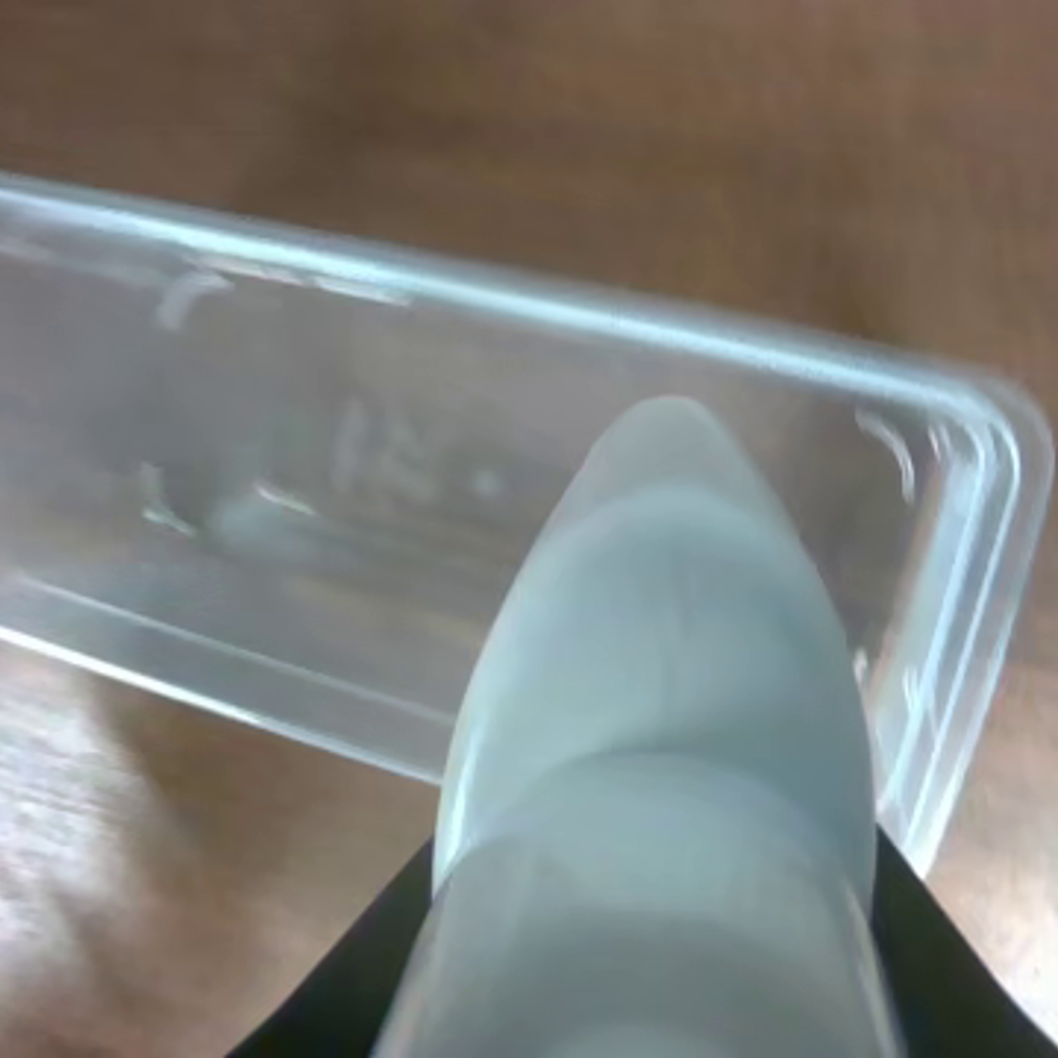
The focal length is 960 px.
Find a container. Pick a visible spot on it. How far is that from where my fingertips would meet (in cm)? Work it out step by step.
Where the fingertips would meet: at (600, 875), depth ≈ 9.5 cm
Container: at (242, 424), depth ≈ 36.6 cm
Forward = object depth − fingertip depth = 36.6 − 9.5 = 27.1 cm
Right of the fingertips ≈ -13.8 cm
Down from the fingertips ≈ -7.4 cm
Distance = √(forward² + right² + down²) = √(27.1² + (-13.8)² + (-7.4)²) = 31.3 cm
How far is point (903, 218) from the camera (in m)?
0.30
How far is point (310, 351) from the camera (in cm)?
35.4
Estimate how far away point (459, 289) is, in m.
0.34
